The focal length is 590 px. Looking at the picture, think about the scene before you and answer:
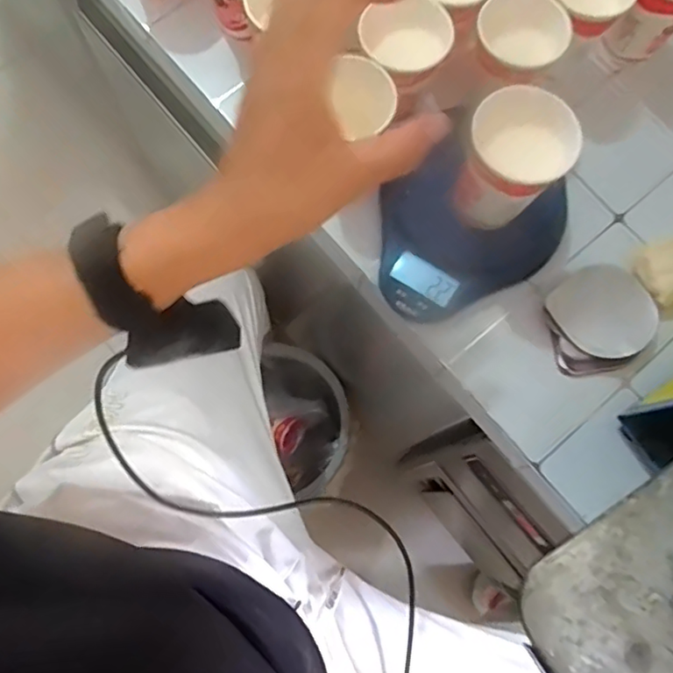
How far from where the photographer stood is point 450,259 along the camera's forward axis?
1.526 feet

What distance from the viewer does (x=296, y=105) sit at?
0.894 feet

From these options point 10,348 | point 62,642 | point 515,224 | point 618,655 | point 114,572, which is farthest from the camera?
point 515,224

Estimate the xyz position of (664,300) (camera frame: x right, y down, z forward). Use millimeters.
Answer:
(256, -28, 461)

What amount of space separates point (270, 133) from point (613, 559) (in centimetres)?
27.2

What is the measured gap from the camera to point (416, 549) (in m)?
1.17

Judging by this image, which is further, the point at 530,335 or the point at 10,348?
the point at 530,335

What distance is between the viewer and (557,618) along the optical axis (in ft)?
0.96

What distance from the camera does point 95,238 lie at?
0.33 meters

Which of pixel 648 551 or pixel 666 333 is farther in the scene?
pixel 666 333

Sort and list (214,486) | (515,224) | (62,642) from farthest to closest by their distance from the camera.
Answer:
(214,486)
(515,224)
(62,642)

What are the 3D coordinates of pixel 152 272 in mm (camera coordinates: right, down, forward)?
(-94, -33, 301)

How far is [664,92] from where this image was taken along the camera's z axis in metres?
0.54

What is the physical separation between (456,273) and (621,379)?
151mm

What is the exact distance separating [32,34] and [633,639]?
176.4 cm

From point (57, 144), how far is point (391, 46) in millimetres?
1504

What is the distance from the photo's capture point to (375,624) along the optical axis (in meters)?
0.55

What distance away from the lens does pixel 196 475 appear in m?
0.54

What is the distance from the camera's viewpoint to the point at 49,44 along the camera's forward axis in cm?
147.4

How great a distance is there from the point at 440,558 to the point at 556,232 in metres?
0.87

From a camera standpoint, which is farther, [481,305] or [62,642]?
[481,305]

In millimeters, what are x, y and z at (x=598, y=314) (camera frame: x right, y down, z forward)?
(200, -17, 451)

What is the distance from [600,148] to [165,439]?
1.521 feet
